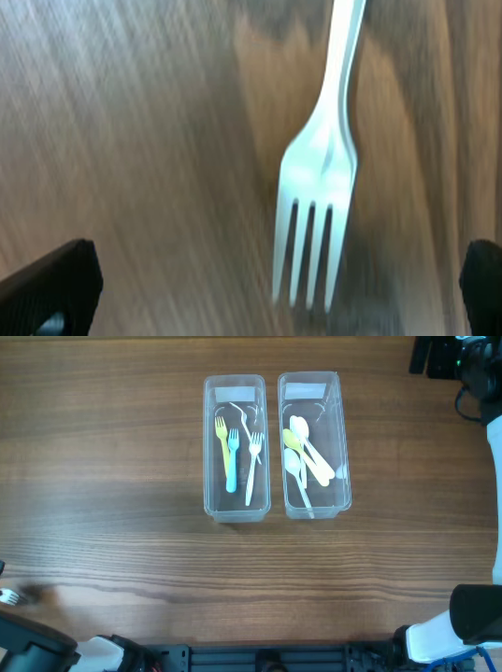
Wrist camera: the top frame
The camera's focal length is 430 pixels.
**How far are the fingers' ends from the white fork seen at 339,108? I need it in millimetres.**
It measures 68 mm.

